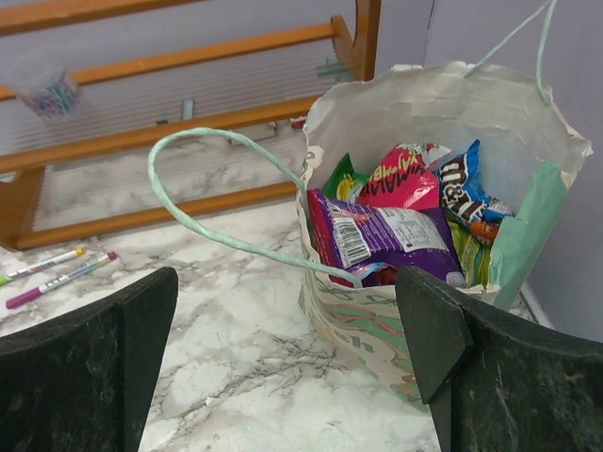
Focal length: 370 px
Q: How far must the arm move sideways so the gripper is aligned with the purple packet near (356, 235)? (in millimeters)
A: Right: 41 millimeters.
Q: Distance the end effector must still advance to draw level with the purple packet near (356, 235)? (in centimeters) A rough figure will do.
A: 6 centimeters.
